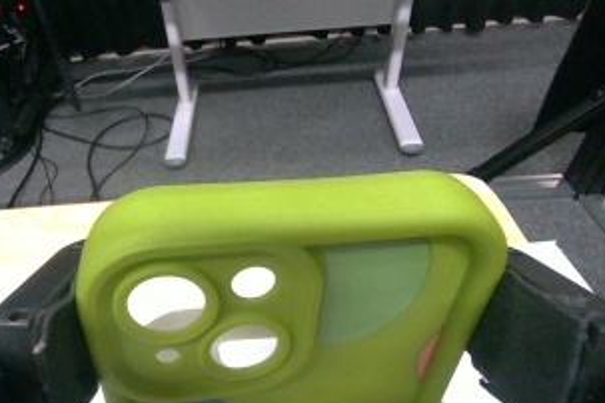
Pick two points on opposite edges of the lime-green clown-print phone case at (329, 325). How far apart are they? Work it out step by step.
Real size ≈ 7.1 cm
Opposite edges: (84, 325), (474, 325)
Size in the image = 474 − 84 = 390 px
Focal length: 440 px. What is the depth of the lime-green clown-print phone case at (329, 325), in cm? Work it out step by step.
Depth = focal length × real size / size in the image = 440 × 7.1 / 390 = 8.0 cm
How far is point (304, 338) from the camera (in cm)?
7.8
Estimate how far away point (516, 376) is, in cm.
7.7
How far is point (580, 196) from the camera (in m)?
1.163
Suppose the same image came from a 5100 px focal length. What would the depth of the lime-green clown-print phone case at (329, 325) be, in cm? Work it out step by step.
Depth = focal length × real size / size in the image = 5100 × 7.1 / 390 = 92.8 cm
